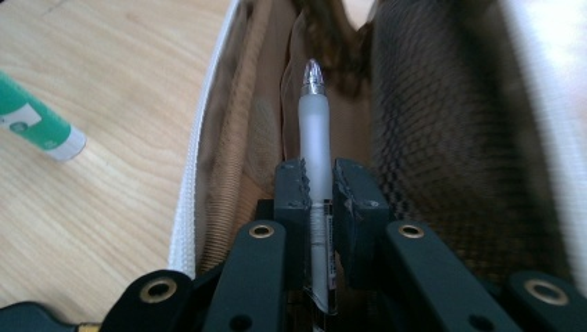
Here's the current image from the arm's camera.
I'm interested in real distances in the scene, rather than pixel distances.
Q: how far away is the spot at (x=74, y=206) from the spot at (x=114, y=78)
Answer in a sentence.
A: The actual distance between the spot at (x=114, y=78) and the spot at (x=74, y=206) is close to 11.4 cm.
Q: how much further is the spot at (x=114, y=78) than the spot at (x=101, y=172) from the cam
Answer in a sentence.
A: The depth offset of the spot at (x=114, y=78) relative to the spot at (x=101, y=172) is 4.4 cm.
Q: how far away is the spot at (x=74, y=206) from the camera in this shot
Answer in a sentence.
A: From the look of it, the spot at (x=74, y=206) is 19.5 cm from the camera.
